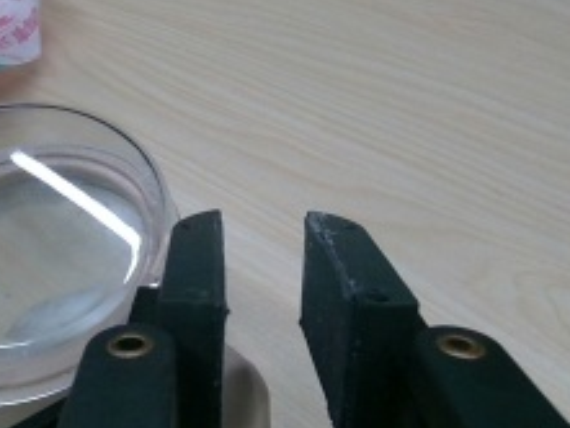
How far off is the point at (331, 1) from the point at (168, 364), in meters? 0.374 meters
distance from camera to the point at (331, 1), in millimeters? 395 millimeters
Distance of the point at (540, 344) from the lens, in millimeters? 232 millimeters
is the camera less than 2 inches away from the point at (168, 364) no
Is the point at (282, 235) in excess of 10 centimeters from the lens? yes
